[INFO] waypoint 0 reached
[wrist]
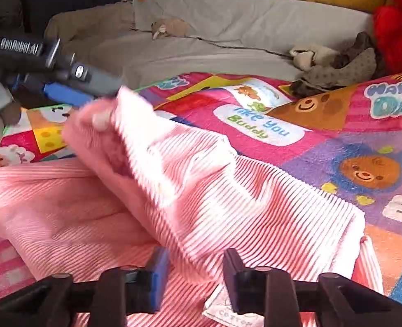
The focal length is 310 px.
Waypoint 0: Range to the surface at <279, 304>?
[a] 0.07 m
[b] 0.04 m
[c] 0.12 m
[a]

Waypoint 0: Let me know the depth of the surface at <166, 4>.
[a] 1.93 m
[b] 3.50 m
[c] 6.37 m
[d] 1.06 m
[a]

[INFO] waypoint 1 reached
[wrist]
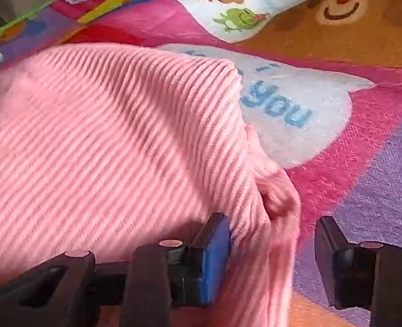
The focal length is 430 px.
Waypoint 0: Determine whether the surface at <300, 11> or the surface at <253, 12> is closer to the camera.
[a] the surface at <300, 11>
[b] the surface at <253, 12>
[a]

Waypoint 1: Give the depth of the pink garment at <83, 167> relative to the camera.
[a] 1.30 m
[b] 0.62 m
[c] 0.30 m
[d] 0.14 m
[d]

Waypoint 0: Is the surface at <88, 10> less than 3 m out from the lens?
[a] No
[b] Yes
[b]

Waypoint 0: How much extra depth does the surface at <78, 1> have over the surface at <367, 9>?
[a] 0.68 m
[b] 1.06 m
[b]

